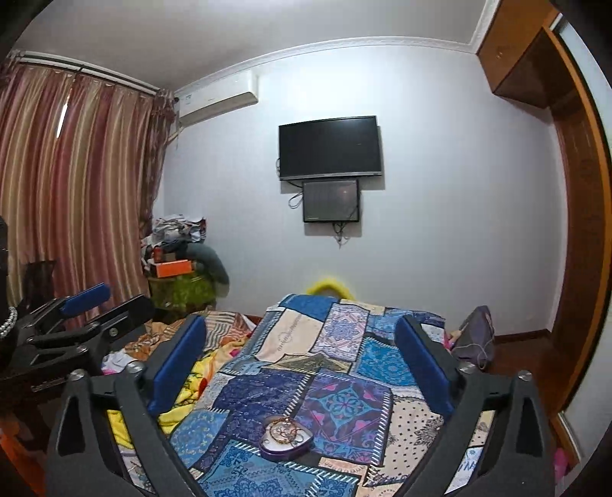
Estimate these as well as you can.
Q1. Which object, the spot at pixel x=132, y=259 or the yellow blanket near x=191, y=386, has more distance to the camera?
(A) the spot at pixel x=132, y=259 (B) the yellow blanket near x=191, y=386
A1. A

Q2. Let me know whether the spot at pixel x=216, y=145 is farther from the camera than 3.6 ft.
(A) Yes (B) No
A2. A

Q3. Distance of the spot at pixel x=149, y=168 from camera < 10 ft?
(A) Yes (B) No
A3. A

Q4. Let me check the distance from the yellow blanket near x=191, y=386 to the spot at pixel x=174, y=159.
(A) 4.8 ft (B) 11.2 ft (C) 7.3 ft (D) 17.1 ft
A4. C

Q5. Does the spot at pixel x=330, y=395 lie farther from the camera than the spot at pixel x=300, y=235?
(A) Yes (B) No
A5. B

Q6. Depth estimate for the spot at pixel x=174, y=159, please.
(A) 28.5 ft (B) 6.8 ft (C) 13.9 ft (D) 3.3 ft
A6. B

